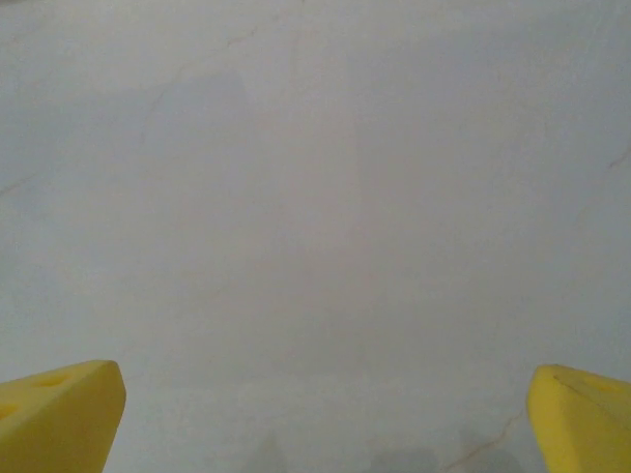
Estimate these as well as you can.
Query: Please tell me whether the point at (x=51, y=121) or the point at (x=363, y=127) is farther from the camera.
Result: point at (x=51, y=121)
Query: how far away is the point at (x=591, y=243) from the camera in this shot
I need it in millimeters.
Result: 161
Query: Measure the point at (x=213, y=401) to the point at (x=191, y=250), straight line. I need it in millimeters.
Result: 70
Query: In this image, is the point at (x=213, y=401) over 300 millimetres away from the camera?
Result: no
Query: How far does the point at (x=437, y=364) lie from the point of view of this shot in millimeters?
Result: 147
Query: The point at (x=228, y=99) and the point at (x=51, y=121): distance in millimeters?
Result: 119
